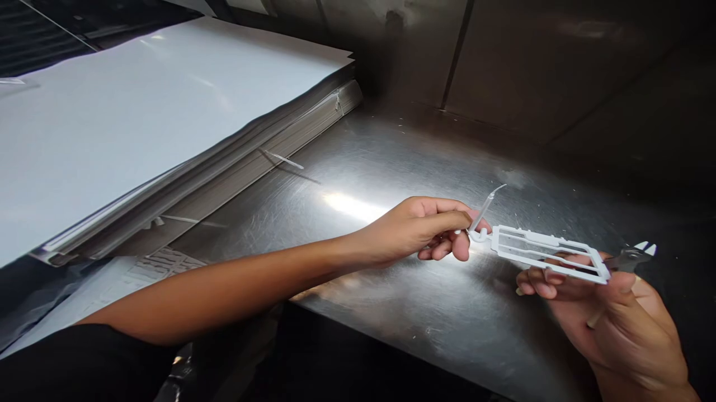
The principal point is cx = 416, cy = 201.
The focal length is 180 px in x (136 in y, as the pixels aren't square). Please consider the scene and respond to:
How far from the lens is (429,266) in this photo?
0.25 meters

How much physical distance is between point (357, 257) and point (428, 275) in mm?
134

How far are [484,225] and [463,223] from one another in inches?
1.23

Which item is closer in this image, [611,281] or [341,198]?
[611,281]

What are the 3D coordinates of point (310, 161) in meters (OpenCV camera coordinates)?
(-0.193, -0.096, 0.324)

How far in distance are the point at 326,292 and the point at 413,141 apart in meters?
0.36

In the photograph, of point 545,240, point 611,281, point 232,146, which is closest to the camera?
point 611,281

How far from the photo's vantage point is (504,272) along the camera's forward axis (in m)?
0.26

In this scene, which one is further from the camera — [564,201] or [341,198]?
[564,201]

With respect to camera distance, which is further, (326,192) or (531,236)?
(326,192)

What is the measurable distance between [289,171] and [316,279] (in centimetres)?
24.8

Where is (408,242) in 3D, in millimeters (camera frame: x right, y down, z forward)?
(-7, 46, 148)

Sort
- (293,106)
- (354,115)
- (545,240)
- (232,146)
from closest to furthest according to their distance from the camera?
(545,240), (232,146), (293,106), (354,115)

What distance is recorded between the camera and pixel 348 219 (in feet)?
0.90

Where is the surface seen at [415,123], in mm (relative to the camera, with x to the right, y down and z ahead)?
(-2, -224, 385)

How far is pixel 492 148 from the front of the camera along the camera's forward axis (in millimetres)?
371

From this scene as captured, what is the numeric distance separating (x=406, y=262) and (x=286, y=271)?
0.14m

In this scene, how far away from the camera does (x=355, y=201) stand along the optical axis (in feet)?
0.94

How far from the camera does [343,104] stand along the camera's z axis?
1.142ft

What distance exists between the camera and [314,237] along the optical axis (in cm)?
26.2

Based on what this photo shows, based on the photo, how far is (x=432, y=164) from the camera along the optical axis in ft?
1.10

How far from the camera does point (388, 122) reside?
1.252 feet

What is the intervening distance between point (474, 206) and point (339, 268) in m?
0.23
